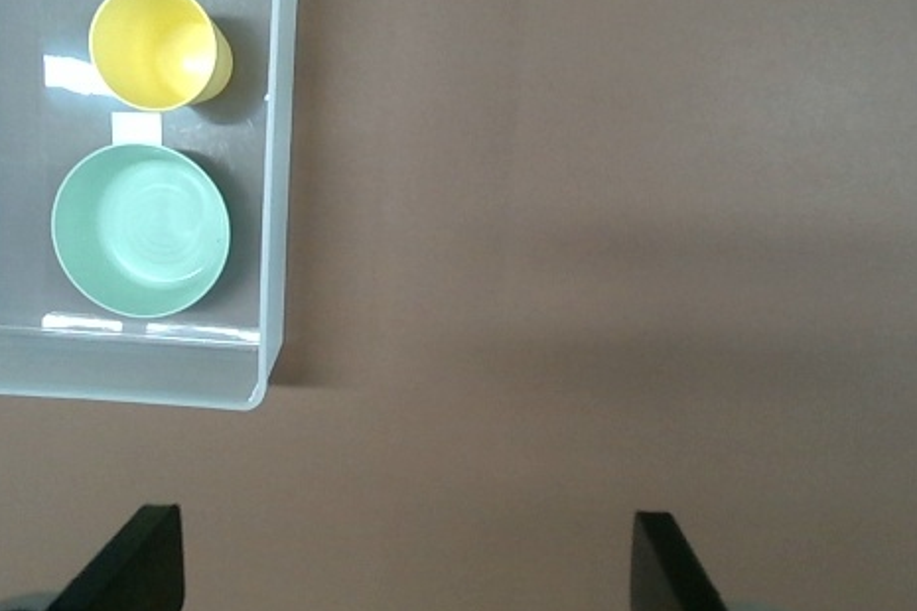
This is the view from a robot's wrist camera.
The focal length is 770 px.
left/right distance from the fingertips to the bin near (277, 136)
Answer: Best guess: 10.4cm left.
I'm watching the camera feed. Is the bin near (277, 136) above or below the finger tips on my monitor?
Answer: In the photo, the bin near (277, 136) is above the finger tips.
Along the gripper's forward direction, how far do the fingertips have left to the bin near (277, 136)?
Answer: 32.7cm forward.
